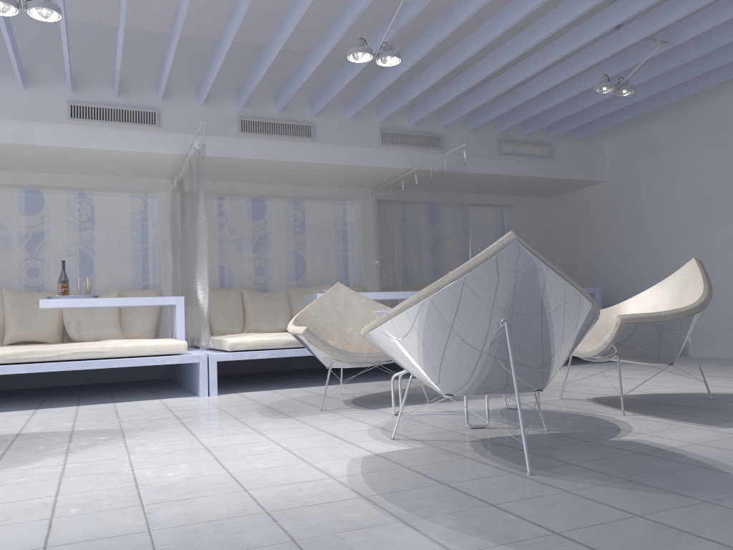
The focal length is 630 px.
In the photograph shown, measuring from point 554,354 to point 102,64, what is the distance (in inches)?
185

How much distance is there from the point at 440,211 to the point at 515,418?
3089 millimetres

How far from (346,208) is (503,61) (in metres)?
2.90

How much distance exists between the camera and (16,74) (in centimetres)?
480

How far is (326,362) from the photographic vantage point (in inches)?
149

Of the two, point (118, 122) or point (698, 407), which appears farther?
point (118, 122)

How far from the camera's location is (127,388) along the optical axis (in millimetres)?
5364

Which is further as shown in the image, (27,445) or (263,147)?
(263,147)

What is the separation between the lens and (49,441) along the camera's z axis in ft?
9.49

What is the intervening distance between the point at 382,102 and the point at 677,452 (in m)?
4.87

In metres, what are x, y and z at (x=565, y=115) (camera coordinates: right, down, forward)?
(2.00, -1.60, 6.37)

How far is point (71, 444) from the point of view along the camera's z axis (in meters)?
2.80

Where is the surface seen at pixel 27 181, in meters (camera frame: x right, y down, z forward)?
(-3.17, -0.87, 5.94)

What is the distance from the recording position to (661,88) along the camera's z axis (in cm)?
572

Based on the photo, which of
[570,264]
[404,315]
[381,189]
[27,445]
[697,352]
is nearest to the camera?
[404,315]

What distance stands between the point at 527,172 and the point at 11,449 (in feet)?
18.7

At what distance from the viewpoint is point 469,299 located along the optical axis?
2.08 m

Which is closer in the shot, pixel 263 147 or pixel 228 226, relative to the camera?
pixel 263 147

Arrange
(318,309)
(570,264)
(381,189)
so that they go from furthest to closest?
(570,264), (381,189), (318,309)

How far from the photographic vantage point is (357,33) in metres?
5.73

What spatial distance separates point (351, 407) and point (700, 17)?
3712mm

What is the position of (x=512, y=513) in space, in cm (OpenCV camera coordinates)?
(36, 59, 157)

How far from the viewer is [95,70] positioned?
531cm
